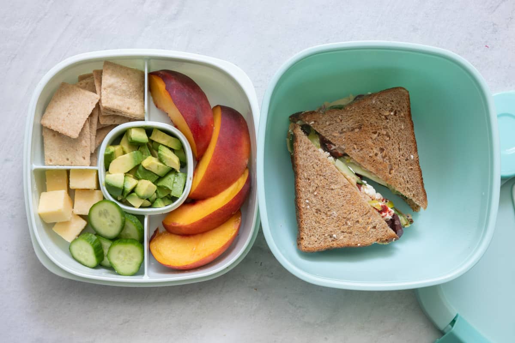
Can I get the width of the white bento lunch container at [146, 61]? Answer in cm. 19.6
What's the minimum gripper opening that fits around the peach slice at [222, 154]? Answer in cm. 3.1
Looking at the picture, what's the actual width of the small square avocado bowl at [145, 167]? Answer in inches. 2.9
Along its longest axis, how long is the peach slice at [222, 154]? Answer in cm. 7.0
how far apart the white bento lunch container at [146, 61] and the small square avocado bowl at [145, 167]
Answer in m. 0.081
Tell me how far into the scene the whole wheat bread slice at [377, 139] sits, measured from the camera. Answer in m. 0.454
